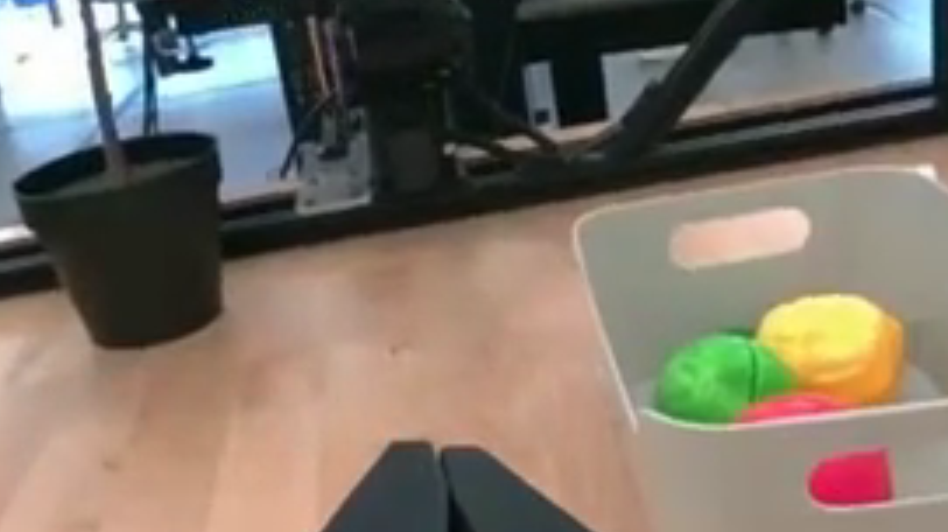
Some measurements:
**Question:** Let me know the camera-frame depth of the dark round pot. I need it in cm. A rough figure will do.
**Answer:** 61 centimeters

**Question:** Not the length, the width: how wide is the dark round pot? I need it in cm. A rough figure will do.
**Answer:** 10 centimeters

